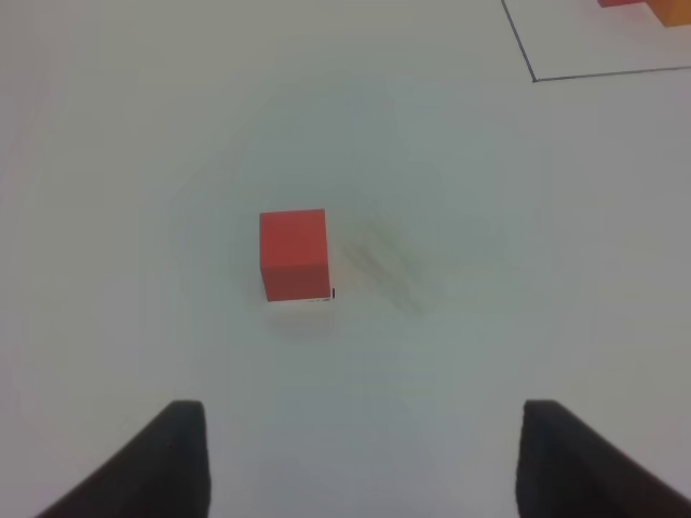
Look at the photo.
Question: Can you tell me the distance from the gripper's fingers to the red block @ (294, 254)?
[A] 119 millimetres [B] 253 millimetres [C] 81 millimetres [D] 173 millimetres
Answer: [B]

